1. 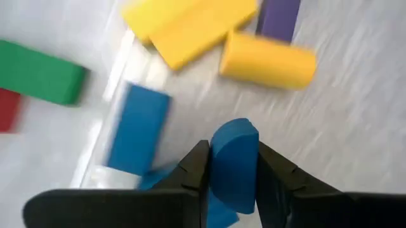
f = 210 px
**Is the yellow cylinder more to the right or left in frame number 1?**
right

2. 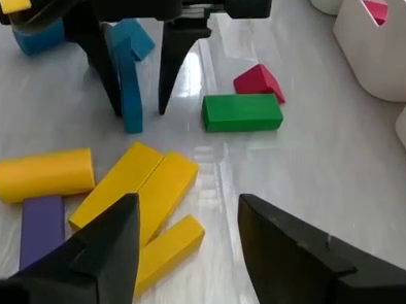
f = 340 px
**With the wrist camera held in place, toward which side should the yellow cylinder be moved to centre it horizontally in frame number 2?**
right

